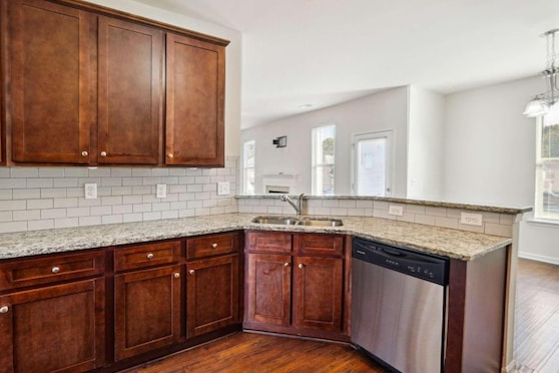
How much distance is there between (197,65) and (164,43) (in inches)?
10.9

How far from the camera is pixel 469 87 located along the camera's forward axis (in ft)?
16.2

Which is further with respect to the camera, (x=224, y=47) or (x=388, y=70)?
(x=388, y=70)

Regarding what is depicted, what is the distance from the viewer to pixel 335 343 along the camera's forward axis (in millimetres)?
2298

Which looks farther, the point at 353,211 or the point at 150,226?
the point at 353,211

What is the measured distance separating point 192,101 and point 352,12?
1.53 metres

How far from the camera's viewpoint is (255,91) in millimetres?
5011

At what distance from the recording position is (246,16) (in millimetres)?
2541

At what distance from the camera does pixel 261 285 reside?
2337 millimetres

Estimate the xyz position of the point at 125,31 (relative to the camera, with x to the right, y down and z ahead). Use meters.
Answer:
(-1.06, -1.06, 1.98)

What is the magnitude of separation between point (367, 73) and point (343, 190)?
239cm

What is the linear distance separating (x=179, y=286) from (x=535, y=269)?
4.62m

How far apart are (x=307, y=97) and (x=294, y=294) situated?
404 cm

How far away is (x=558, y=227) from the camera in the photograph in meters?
4.28

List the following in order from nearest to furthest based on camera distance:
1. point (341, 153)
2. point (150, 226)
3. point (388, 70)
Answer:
point (150, 226) < point (388, 70) < point (341, 153)

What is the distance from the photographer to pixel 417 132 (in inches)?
191

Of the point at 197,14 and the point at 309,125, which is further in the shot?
the point at 309,125

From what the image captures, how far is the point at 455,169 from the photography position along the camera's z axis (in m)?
5.27

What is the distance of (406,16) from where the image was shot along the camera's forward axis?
2615 millimetres

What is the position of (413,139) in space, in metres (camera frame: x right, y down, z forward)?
(2.09, -0.73, 4.78)

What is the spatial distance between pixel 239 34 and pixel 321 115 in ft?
12.4

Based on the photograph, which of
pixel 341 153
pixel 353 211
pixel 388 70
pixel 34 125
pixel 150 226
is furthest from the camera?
pixel 341 153

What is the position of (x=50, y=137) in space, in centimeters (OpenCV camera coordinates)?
(-141, -30, 175)
